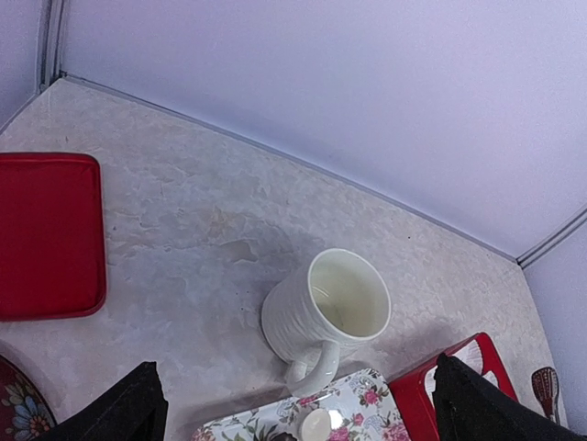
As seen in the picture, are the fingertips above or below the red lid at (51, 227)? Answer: below
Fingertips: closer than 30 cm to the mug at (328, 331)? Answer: yep
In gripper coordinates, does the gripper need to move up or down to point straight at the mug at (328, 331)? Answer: down
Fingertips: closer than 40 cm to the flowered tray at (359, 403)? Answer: yep
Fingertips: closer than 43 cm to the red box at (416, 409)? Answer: yep
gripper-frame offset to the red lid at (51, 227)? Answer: left 23.0 cm; down 2.7 cm; forward 15.9 cm
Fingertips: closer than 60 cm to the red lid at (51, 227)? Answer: yep
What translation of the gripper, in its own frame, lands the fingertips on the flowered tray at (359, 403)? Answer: right 6.7 cm; down 21.2 cm; forward 11.9 cm
